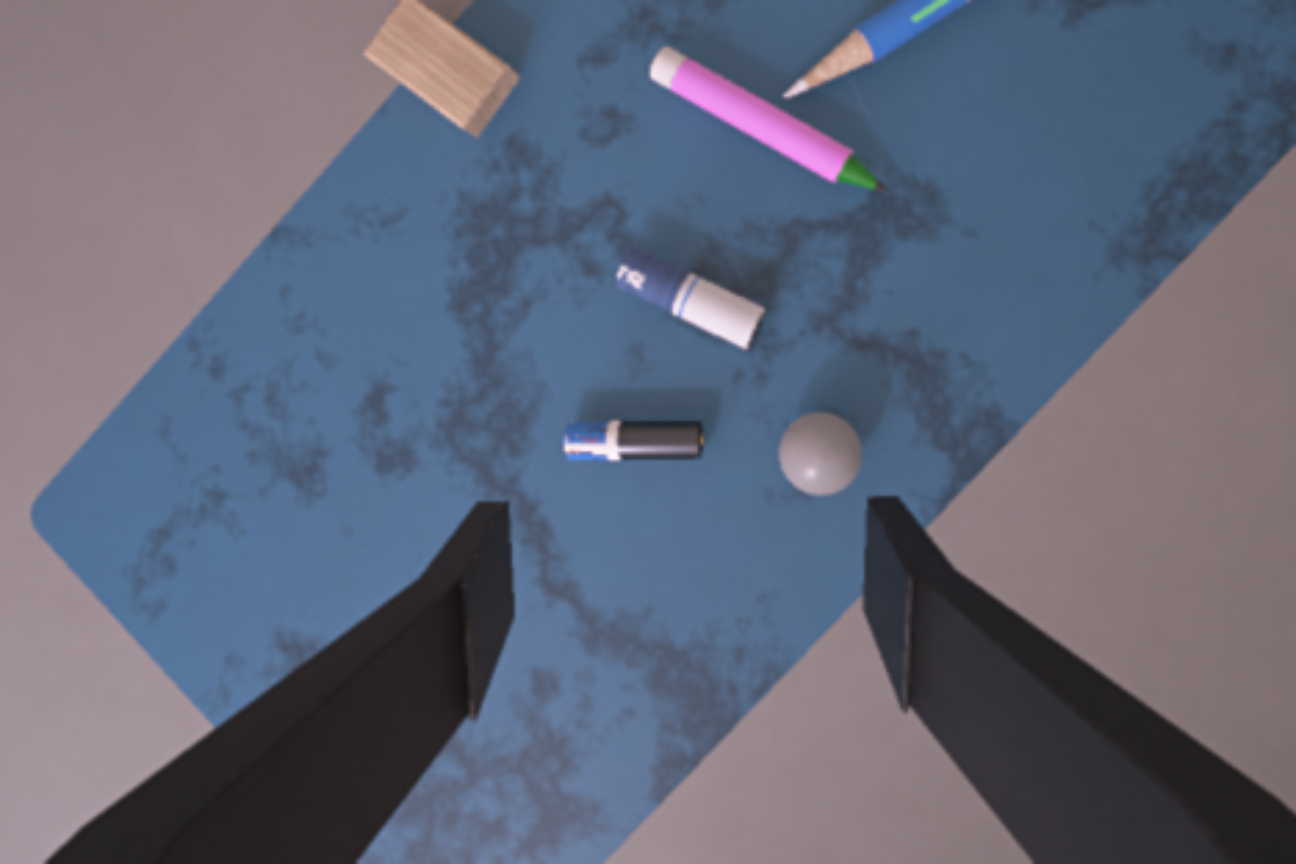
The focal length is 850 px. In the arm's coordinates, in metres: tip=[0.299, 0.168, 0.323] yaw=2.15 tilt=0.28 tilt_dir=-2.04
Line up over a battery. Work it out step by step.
Battery: at (635, 441)
Where the gripper would land: (761, 436)
Gap right in the image ≈ -0.059 m
Gap up in the image ≈ -0.001 m
Image right, in the arm's axes = (cos(yaw), sin(yaw)) = (cos(2.15), sin(2.15)) = (-0.547, 0.837)
Image up, in the arm's axes = (-sin(yaw), cos(yaw)) = (-0.837, -0.547)
Move = gap right × image right + gap up × image up = -0.059 × (-0.547, 0.837) + (-0.001) × (-0.837, -0.547) = (0.033, -0.049) m
Target = tip + move = (0.299, 0.168) + (0.033, -0.049) = (0.332, 0.119) m
Length of the move = √(0.033² + (-0.049)²) = 0.059 m
Already lined up (within 0.02 m)? 0.059 ≥ 0.02, so no
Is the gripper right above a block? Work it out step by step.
Block: at (441, 65)
Where the gripper would land: (761, 436)
Gap right in the image ≈ -0.154 m
Gap up in the image ≈ 0.183 m
Image right, in the arm's axes = (cos(yaw), sin(yaw)) = (cos(2.15), sin(2.15)) = (-0.547, 0.837)
Image up, in the arm's axes = (-sin(yaw), cos(yaw)) = (-0.837, -0.547)
Move = gap right × image right + gap up × image up = -0.154 × (-0.547, 0.837) + 0.183 × (-0.837, -0.547) = (-0.069, -0.229) m
Target = tip + move = (0.299, 0.168) + (-0.069, -0.229) = (0.230, -0.061) m
Length of the move = √((-0.069)² + (-0.229)²) = 0.239 m
Lined up (within 0.02 m)? 0.239 ≥ 0.02, so no
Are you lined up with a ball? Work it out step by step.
Ball: at (821, 452)
Where the gripper would land: (761, 436)
Gap right in the image ≈ 0.028 m
Gap up in the image ≈ -0.004 m
Image right, in the arm's axes = (cos(yaw), sin(yaw)) = (cos(2.15), sin(2.15)) = (-0.547, 0.837)
Image up, in the arm's axes = (-sin(yaw), cos(yaw)) = (-0.837, -0.547)
Move = gap right × image right + gap up × image up = 0.028 × (-0.547, 0.837) + (-0.004) × (-0.837, -0.547) = (-0.012, 0.026) m
Target = tip + move = (0.299, 0.168) + (-0.012, 0.026) = (0.287, 0.194) m
Length of the move = √((-0.012)² + 0.026²) = 0.029 m
Lined up (within 0.02 m)? 0.029 ≥ 0.02, so no
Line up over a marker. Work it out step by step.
Marker: at (762, 120)
Where the gripper would land: (761, 436)
Gap right in the image ≈ 0.004 m
Gap up in the image ≈ 0.150 m
Image right, in the arm's axes = (cos(yaw), sin(yaw)) = (cos(2.15), sin(2.15)) = (-0.547, 0.837)
Image up, in the arm's axes = (-sin(yaw), cos(yaw)) = (-0.837, -0.547)
Move = gap right × image right + gap up × image up = 0.004 × (-0.547, 0.837) + 0.150 × (-0.837, -0.547) = (-0.128, -0.079) m
Target = tip + move = (0.299, 0.168) + (-0.128, -0.079) = (0.171, 0.089) m
Length of the move = √((-0.128)² + (-0.079)²) = 0.150 m
Already lined up (within 0.02 m)? 0.150 ≥ 0.02, so no
